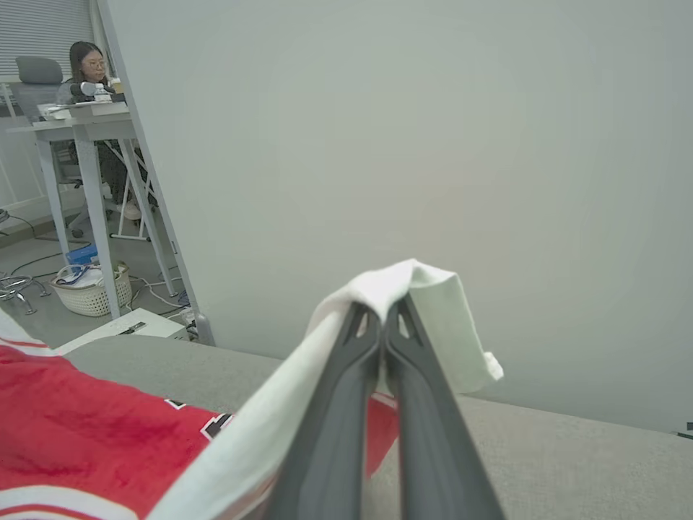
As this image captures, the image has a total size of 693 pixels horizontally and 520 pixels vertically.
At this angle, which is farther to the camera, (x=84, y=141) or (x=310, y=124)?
(x=84, y=141)

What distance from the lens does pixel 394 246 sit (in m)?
0.646

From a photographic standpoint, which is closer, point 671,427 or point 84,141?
point 671,427

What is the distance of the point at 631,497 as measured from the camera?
12.67 inches

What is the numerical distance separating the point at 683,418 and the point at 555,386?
0.696 feet

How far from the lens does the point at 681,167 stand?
41.5cm

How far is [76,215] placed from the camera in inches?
115.55

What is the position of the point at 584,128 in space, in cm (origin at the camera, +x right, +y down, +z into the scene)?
(31.7, -17.6, 44.5)

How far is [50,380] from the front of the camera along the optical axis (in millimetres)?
221

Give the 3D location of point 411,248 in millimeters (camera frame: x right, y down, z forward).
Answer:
(118, -19, 634)

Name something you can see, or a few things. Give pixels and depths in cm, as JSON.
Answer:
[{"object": "floor basket", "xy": [89, 293], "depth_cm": 150.4}]

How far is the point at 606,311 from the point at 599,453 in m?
0.252

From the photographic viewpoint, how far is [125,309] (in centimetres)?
149.9

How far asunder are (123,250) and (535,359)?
96.11 inches

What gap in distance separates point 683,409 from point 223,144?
0.968 meters

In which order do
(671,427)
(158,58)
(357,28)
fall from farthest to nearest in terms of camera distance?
(158,58) → (671,427) → (357,28)

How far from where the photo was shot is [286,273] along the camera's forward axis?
789 millimetres

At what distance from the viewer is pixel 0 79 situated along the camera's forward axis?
2.540 metres
